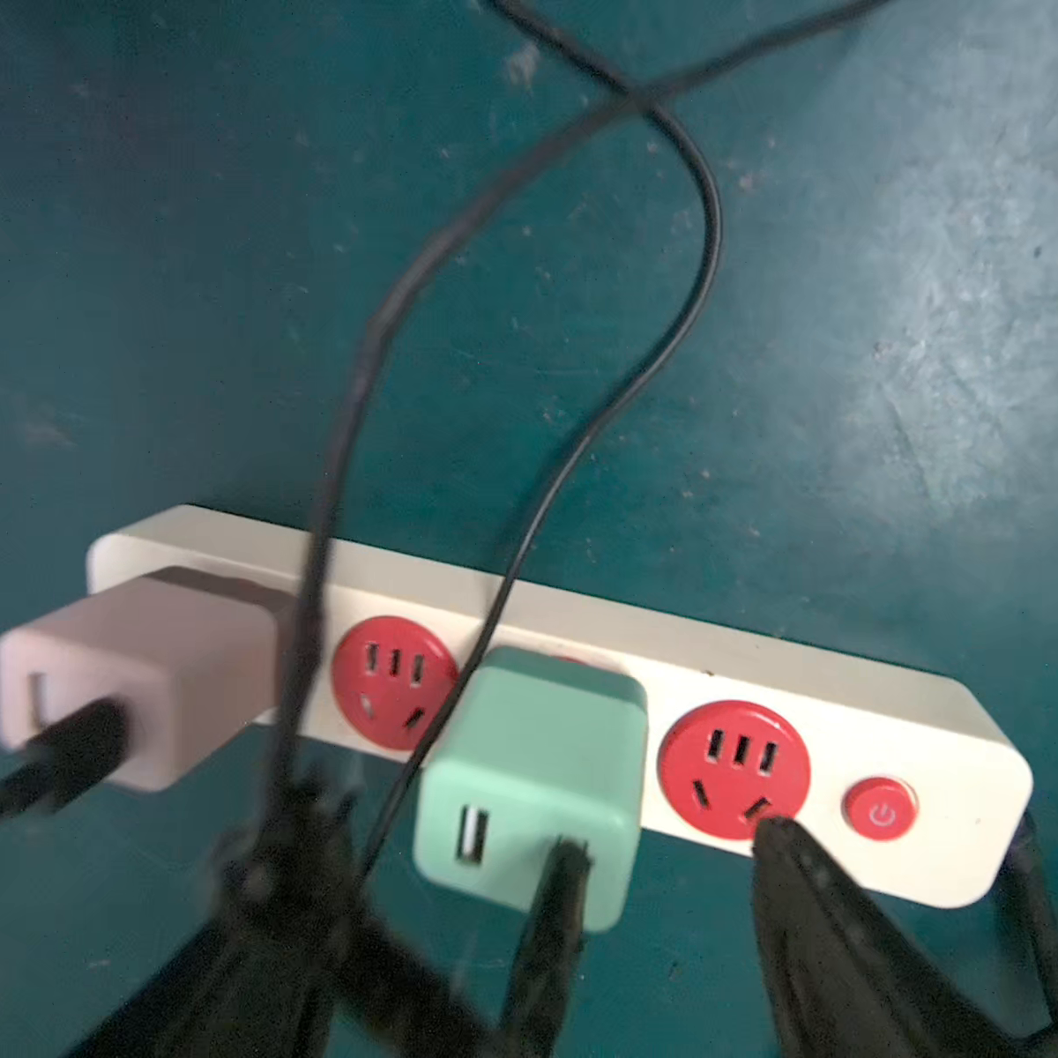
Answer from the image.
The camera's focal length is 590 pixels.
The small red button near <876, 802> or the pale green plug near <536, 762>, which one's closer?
the pale green plug
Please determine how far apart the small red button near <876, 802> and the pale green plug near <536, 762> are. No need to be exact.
roughly 88mm
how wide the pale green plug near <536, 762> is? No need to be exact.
roughly 38mm
